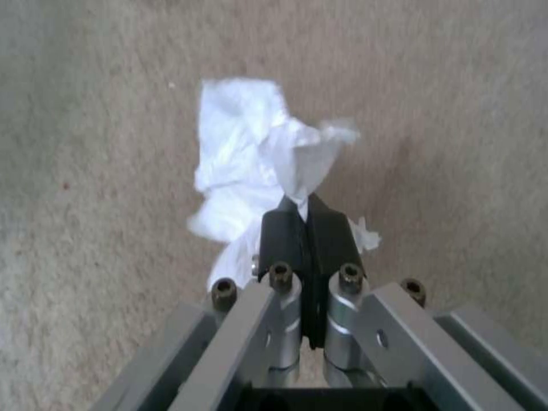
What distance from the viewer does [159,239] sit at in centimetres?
17.8

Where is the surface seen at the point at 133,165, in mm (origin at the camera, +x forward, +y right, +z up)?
(181, -92, 19)

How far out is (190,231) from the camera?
0.176 metres

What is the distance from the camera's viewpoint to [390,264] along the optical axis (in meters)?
0.160

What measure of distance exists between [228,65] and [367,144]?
0.094 metres

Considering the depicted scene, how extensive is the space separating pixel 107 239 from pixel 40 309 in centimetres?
6.1

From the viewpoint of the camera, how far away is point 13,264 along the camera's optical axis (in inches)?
7.46

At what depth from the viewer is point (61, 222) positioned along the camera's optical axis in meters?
0.186

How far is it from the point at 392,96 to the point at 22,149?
0.249 meters

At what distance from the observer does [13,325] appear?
7.42 inches

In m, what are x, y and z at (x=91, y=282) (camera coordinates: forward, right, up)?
(0.183, -0.122, -0.039)

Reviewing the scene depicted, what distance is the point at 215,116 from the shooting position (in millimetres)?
171

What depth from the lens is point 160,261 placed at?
0.581ft

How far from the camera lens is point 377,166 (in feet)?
0.540

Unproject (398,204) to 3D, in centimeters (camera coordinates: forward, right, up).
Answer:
(16.3, 7.4, 0.0)

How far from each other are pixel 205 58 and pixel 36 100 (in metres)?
0.123

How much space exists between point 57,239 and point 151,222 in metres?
0.069
